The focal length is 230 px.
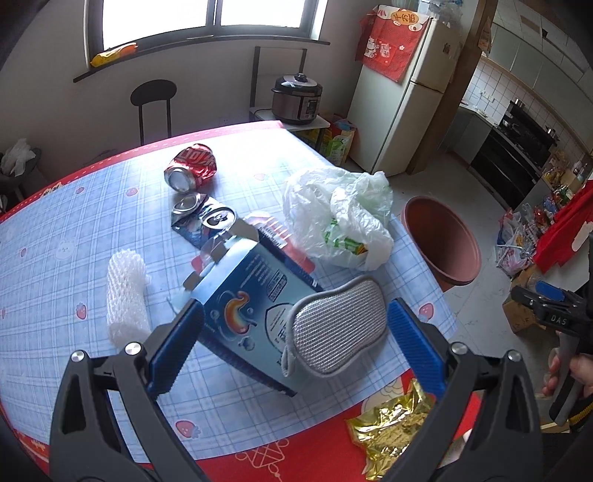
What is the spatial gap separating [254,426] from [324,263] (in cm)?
24.7

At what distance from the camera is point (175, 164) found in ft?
1.24

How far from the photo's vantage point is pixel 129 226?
32.0cm

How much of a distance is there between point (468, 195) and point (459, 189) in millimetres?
137

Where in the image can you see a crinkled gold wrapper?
(389, 426)

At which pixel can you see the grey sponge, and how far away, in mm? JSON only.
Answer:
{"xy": [335, 328], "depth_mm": 231}

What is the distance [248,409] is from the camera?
0.672 feet

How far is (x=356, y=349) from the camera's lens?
235 mm

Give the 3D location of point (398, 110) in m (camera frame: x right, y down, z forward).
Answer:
(0.676, -0.847, 1.233)

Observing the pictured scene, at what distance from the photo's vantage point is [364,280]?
0.28 meters

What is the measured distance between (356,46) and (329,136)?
81.2 centimetres

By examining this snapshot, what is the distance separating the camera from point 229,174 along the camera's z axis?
1.395 ft

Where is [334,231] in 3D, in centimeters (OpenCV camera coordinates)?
(5.2, -0.9, 31.1)

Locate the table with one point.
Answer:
(74, 230)

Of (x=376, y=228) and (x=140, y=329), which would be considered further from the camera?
(x=376, y=228)

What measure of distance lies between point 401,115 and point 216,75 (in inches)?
46.49

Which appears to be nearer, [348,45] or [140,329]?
[140,329]

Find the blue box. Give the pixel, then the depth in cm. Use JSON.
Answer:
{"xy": [252, 308], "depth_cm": 21.5}

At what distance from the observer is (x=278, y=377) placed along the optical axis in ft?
0.64

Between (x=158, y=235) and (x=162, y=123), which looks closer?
(x=158, y=235)

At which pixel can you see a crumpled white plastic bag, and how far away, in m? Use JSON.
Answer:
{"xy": [337, 219], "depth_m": 0.286}

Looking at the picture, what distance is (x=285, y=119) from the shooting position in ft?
3.85
